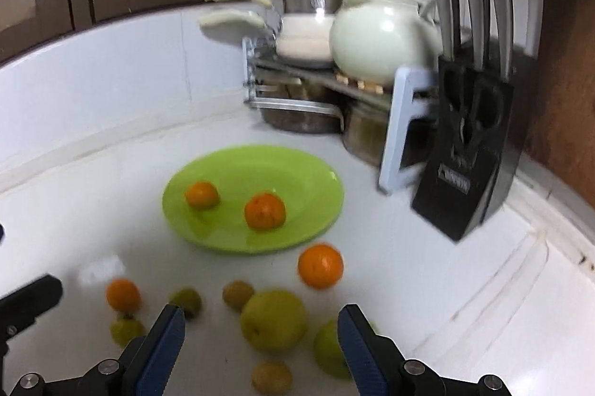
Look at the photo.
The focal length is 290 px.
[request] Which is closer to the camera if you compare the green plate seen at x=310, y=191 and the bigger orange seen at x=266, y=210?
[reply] bigger orange
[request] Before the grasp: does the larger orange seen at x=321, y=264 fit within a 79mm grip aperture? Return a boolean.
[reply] true
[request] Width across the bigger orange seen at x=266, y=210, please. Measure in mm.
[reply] 42
